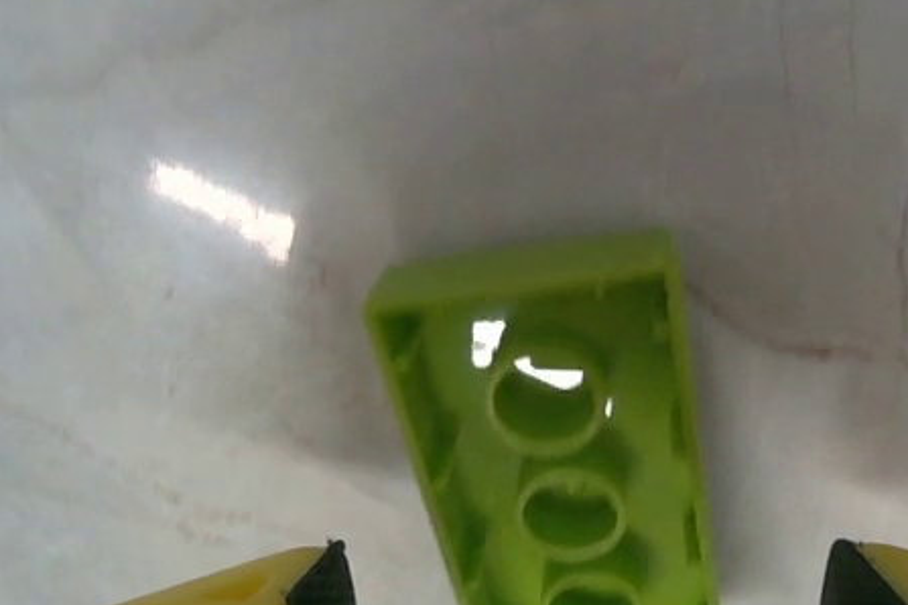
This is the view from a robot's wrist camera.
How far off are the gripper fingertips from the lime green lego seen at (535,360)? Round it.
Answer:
3 cm
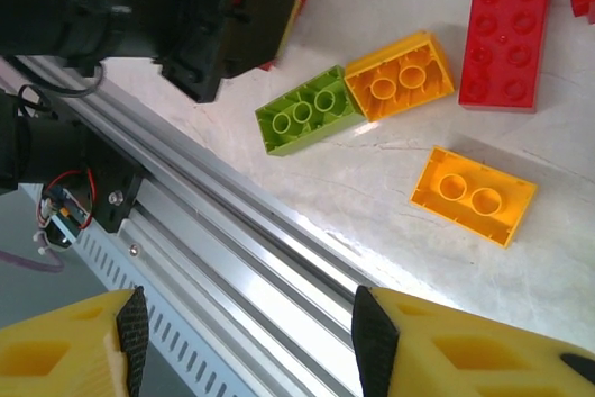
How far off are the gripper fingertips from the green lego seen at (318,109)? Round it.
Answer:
18 cm
